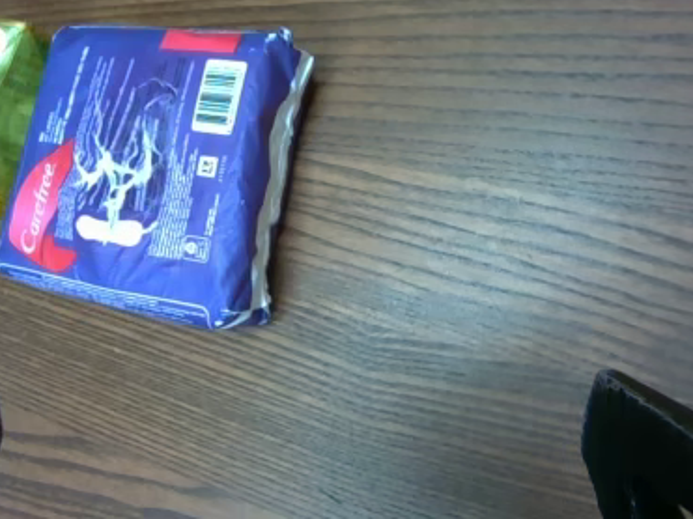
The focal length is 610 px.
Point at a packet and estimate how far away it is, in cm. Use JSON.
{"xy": [154, 165], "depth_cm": 25.7}
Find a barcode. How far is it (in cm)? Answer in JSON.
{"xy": [221, 90], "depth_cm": 25.8}
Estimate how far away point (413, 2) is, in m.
0.30
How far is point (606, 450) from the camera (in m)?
0.09
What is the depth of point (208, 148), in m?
0.25
